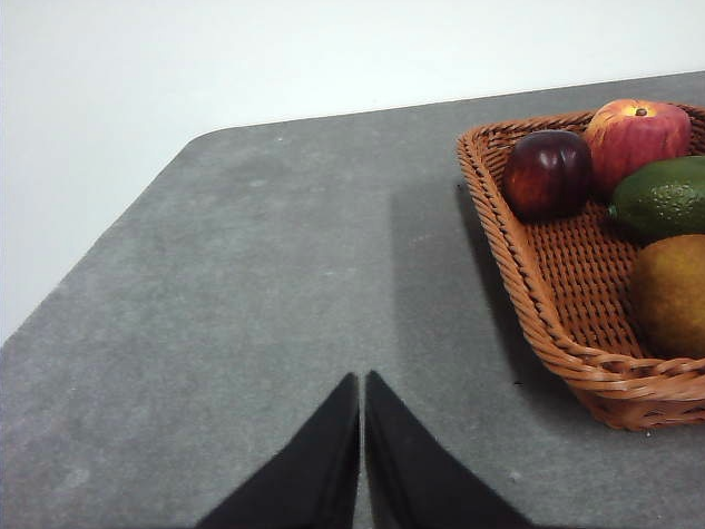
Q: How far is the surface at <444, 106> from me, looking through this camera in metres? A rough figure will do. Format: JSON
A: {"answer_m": 0.69}
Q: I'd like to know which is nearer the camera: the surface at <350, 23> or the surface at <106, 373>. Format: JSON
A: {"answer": "surface at <106, 373>"}
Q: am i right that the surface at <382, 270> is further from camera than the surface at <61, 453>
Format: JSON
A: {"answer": true}
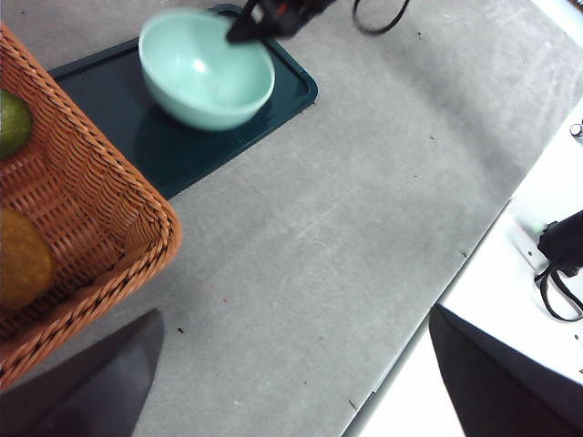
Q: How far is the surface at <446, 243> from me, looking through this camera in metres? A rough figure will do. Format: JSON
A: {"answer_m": 0.47}
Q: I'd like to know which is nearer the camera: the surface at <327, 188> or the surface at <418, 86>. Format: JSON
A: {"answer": "surface at <327, 188>"}
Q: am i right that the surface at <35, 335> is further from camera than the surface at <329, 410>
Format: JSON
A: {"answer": false}
